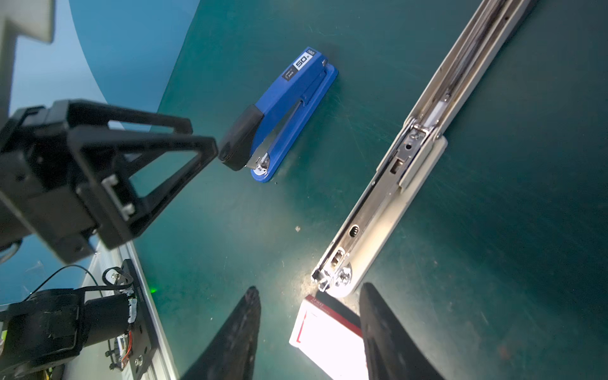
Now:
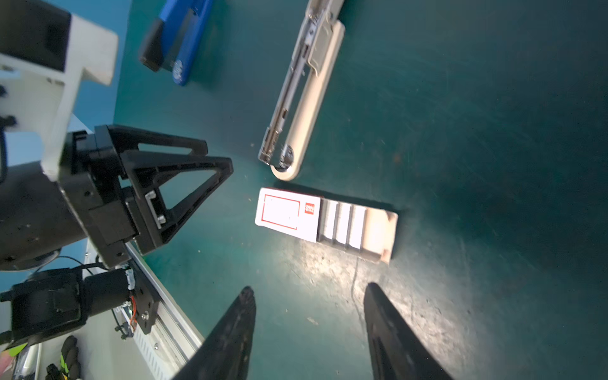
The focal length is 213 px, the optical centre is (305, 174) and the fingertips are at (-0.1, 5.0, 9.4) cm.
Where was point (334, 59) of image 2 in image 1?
[426, 177]
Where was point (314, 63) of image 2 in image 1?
[403, 181]
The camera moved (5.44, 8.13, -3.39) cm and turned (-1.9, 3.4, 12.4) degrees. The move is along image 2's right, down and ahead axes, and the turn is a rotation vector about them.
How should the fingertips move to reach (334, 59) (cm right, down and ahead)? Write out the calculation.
In image 1: (426, 177)
Lens distortion: small, but non-square pixels can throw off triangulation
Depth ≈ 20.6 cm
Right of the camera ≈ 2.8 cm
Down from the camera ≈ -10.4 cm
From the fingertips = (right, down, depth) - fingertips = (2.8, -10.4, 20.6) - (-0.1, 5.0, 9.4) = (2.9, -15.4, 11.2) cm
Between the fingers? no
